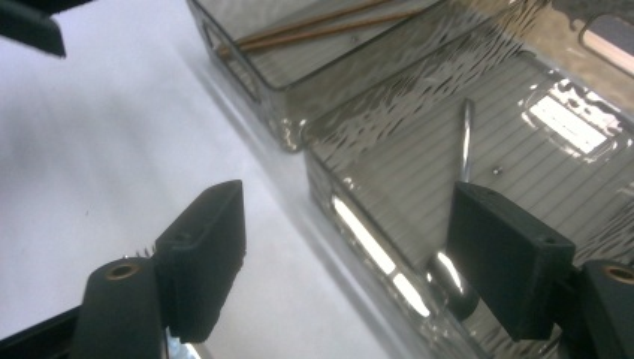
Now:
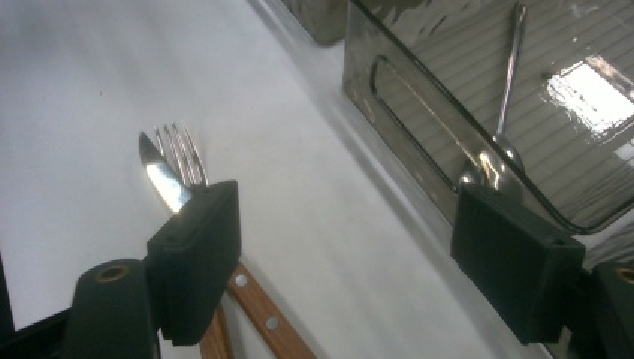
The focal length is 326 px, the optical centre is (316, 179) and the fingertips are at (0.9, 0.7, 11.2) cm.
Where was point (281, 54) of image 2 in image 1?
[253, 163]
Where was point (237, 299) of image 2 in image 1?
out of view
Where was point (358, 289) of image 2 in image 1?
out of view
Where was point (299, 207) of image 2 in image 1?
[274, 320]
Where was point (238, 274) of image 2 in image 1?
out of view
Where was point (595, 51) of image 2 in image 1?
[538, 142]
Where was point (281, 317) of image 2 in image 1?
out of view
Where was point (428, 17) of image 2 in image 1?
[386, 123]
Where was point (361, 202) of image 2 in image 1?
[331, 310]
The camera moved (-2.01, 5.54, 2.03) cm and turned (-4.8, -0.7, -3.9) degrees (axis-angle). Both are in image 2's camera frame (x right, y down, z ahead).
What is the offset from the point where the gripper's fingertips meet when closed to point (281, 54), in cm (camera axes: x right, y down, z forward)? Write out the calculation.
Match in image 1: (253, 163)
Lens distortion: small
Without the rotation = (253, 163) rotated by (4.8, 0.7, 3.9) degrees = (259, 131)
Shift in y = 131 - 54 = 77 px
Pixels from centre = 131 - 179 = -48 px
Depth = (focal length * move down - pixels from centre * move ahead) / shift = (326 * 5.54 - (-48) * 2.03) / 77 = (1806.04 - (-97.44)) / 77 = 1903.48 / 77 = 24.7 cm
Right of the camera = (x - centre x) * depth / focal length = (281 - 316) * 24.7 / 326 = -2.7 cm
Down from the camera = (y - centre y) * depth / focal length = (54 - 179) * 24.7 / 326 = -9.5 cm
Offset = (right, down, depth) - fingertips = (-2.7, -9.5, 24.7) - (0.9, 0.7, 11.2) = (-3.6, -10.2, 13.5) cm
Between the fingers? no
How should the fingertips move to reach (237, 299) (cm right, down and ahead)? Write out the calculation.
Match in image 1: out of view, so can't triangulate
Estimated depth ~ 17.0 cm
Right of the camera = (x - centre x) * depth / focal length = (237 - 316) * 17.0 / 326 = -4.1 cm
Down from the camera = (y - centre y) * depth / focal length = (299 - 179) * 17.0 / 326 = 6.3 cm
Offset = (right, down, depth) - fingertips = (-4.1, 6.3, 17.0) - (0.9, 0.7, 11.2) = (-5.0, 5.6, 5.8) cm
Between the fingers? no
